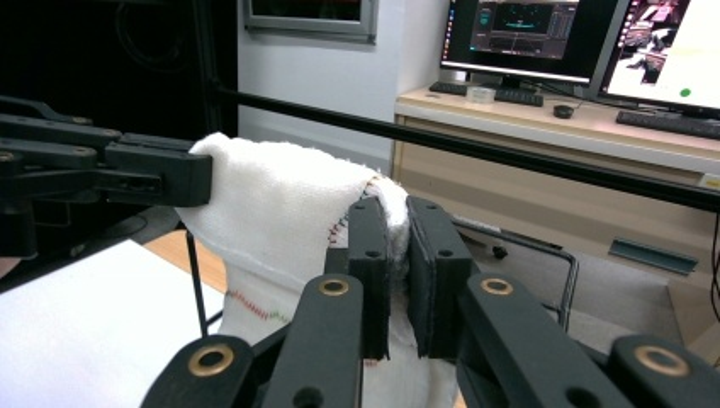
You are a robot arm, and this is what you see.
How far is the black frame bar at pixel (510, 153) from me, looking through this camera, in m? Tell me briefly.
The black frame bar at pixel (510, 153) has a depth from the camera of 0.934 meters.

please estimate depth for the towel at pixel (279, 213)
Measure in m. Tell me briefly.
The camera sees the towel at pixel (279, 213) at a depth of 0.147 meters.

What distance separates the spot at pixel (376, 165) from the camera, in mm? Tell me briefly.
The spot at pixel (376, 165) lies at roughly 1553 millimeters from the camera.

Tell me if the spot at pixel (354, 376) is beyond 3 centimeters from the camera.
yep

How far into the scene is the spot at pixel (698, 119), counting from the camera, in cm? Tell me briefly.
Along the camera's viewing axis, the spot at pixel (698, 119) is 121.8 centimeters out.

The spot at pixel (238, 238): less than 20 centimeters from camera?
yep

